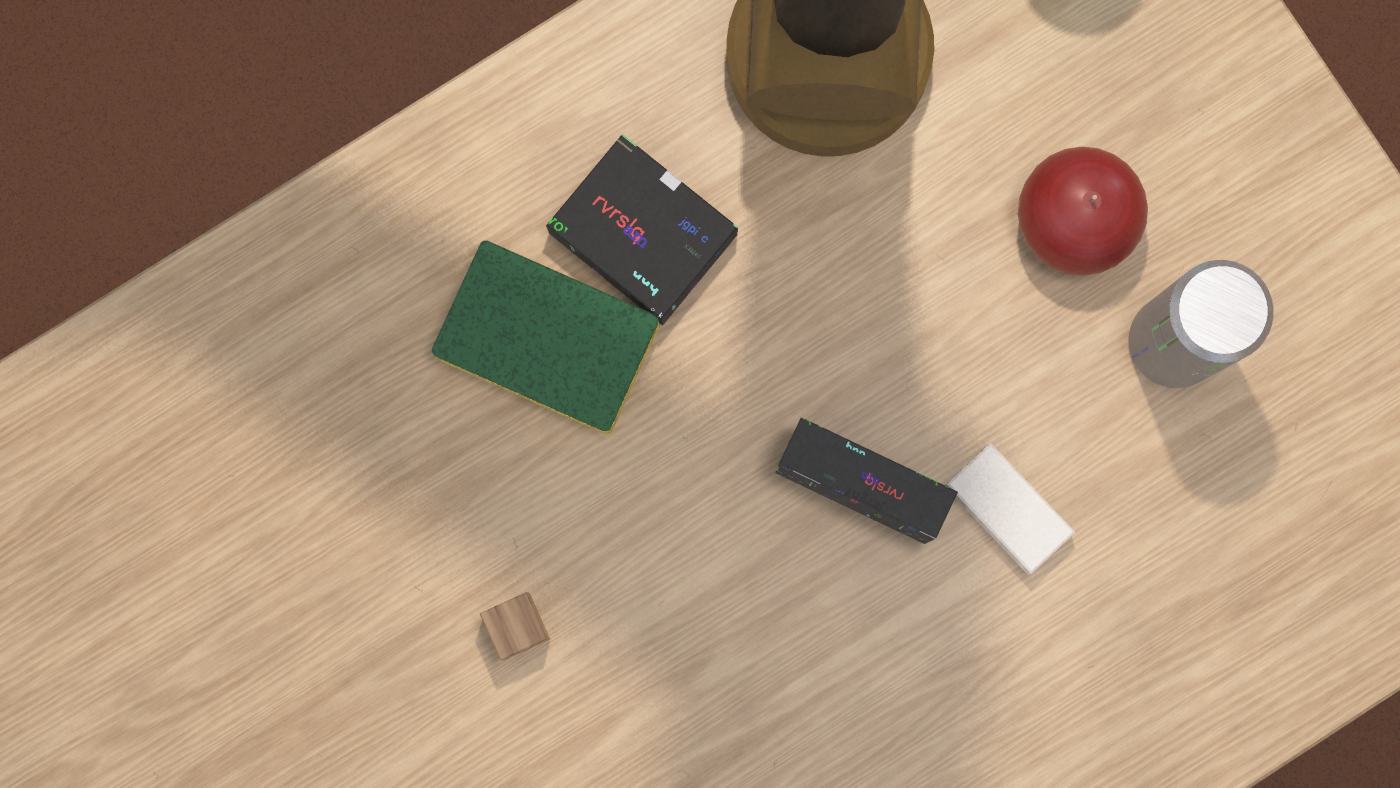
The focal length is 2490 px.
Relative to the camera, point 1085,263 sits at a depth of 136 centimetres.
Relative to the camera, point 369,724 sits at a depth of 138 centimetres.
Relative to the camera, the can @ 1201,324 sits at a depth of 127 centimetres.
